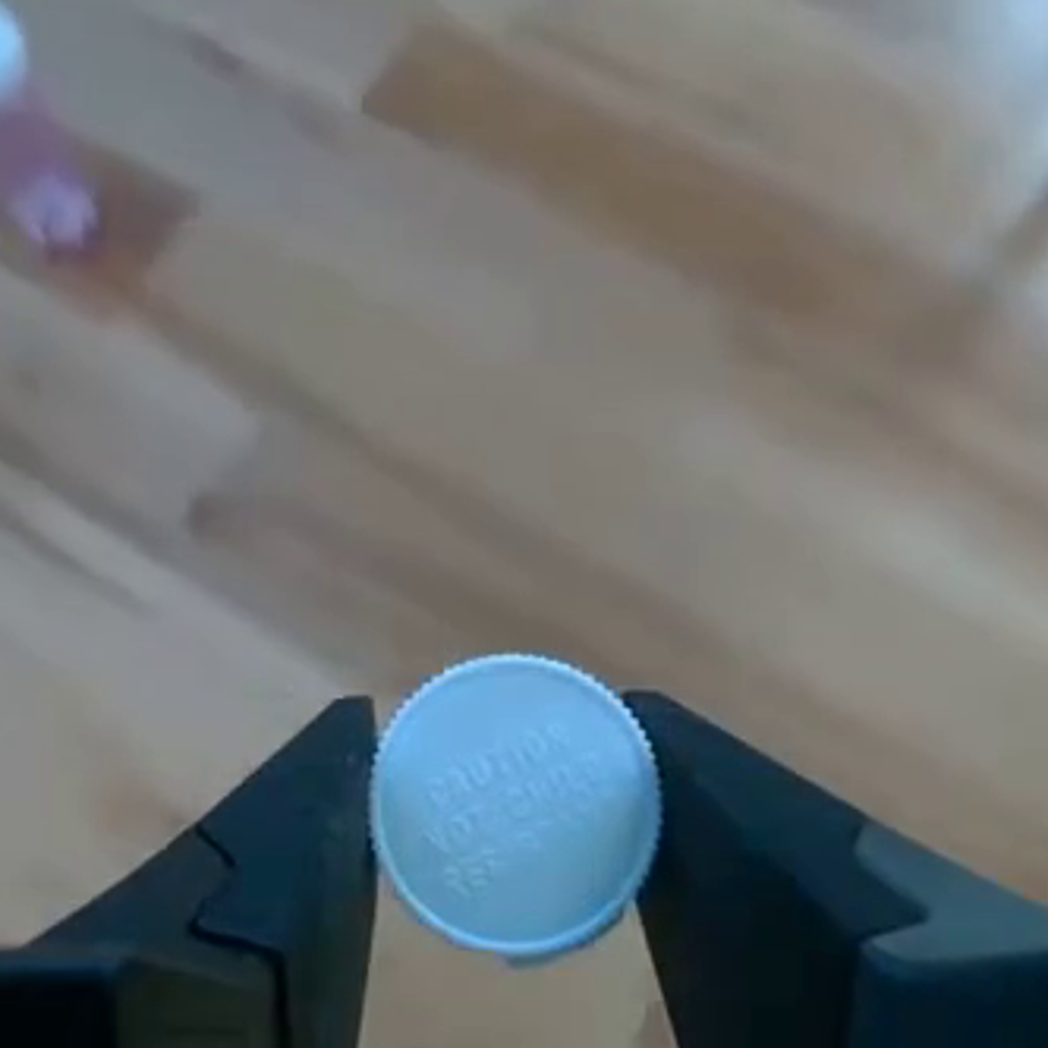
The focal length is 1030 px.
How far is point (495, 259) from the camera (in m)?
0.26
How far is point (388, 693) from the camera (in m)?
0.23
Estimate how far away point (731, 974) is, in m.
0.08
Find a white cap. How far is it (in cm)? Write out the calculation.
Pixel: (514, 778)
Edge pixels: (467, 946), (561, 666)
Size in the image = sqrt((561 - 467)^2 + (946 - 666)^2) = 295 px
Physical size ≈ 2.6 cm
Distance from the camera = focal length * physical size / size in the image = 1030 * 2.6 / 295 = 9.1 cm
